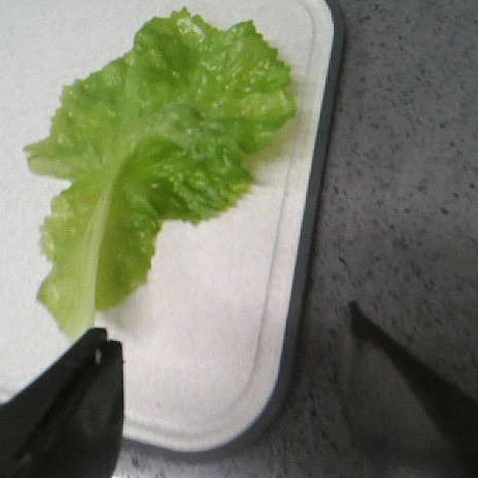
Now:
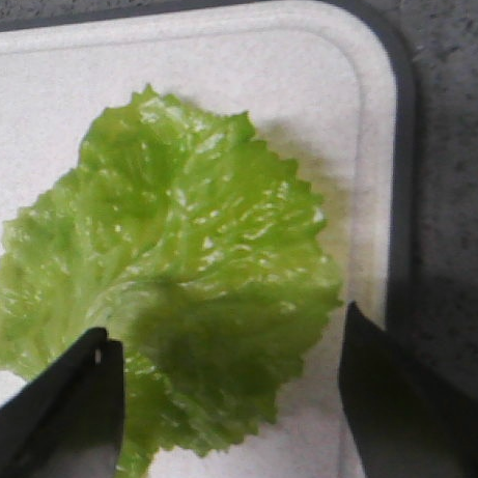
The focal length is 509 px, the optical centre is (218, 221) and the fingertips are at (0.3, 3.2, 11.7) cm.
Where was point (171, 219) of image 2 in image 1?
[193, 81]
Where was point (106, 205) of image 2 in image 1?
[149, 72]
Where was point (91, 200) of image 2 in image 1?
[141, 66]
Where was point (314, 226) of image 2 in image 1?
[285, 82]
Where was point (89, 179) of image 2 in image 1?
[141, 55]
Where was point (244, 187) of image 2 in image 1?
[245, 60]
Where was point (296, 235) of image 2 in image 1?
[273, 87]
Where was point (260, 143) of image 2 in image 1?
[258, 35]
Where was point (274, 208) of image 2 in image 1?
[261, 74]
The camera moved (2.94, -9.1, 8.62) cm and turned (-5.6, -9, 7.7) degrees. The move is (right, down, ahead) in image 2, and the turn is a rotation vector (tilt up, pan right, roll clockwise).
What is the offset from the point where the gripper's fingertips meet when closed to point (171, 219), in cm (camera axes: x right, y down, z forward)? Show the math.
Match in image 1: (193, 81)
Lens distortion: small
With the camera's turn undone = (193, 81) rotated by (5.6, 9, -7.7) degrees = (251, 25)
Parallax in y = 25 − 219 = -194 px
Pixels from centre = 25 − 221 = -196 px
Depth = (focal length × move down − pixels from centre × move ahead) ÷ parallax = (509 × (-9.1) − (-196) × 8.62) ÷ (-194) = (-4631.9 − (-1689.52)) ÷ (-194) = -2942.38 ÷ (-194) = 15.2 cm
Right of the camera = (x − centre x) × depth ÷ focal length = (171 − 218) × 15.2 ÷ 509 = -1.4 cm
Down from the camera = (y − centre y) × depth ÷ focal length = (219 − 221) × 15.2 ÷ 509 = -0.1 cm
Offset = (right, down, depth) − fingertips = (-1.4, -0.1, 15.2) − (0.3, 3.2, 11.7) = (-1.7, -3.3, 3.5) cm
Would the fingertips close on that exact spot? no
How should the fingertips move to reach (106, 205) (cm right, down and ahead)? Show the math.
Match in image 1: (149, 72)
Lens distortion: small
With the camera's turn undone = (149, 72) rotated by (5.6, 9, -7.7) degrees = (205, 24)
Parallax in y = 24 − 205 = -181 px
Pixels from centre = 24 − 221 = -197 px
Depth = (focal length × move down − pixels from centre × move ahead) ÷ parallax = (509 × (-9.1) − (-197) × 8.62) ÷ (-181) = (-4631.9 − (-1698.14)) ÷ (-181) = -2933.76 ÷ (-181) = 16.2 cm
Right of the camera = (x − centre x) × depth ÷ focal length = (106 − 218) × 16.2 ÷ 509 = -3.6 cm
Down from the camera = (y − centre y) × depth ÷ focal length = (205 − 221) × 16.2 ÷ 509 = -0.5 cm
Offset = (right, down, depth) − fingertips = (-3.6, -0.5, 16.2) − (0.3, 3.2, 11.7) = (-3.9, -3.7, 4.5) cm
Would the fingertips close on that exact spot? no
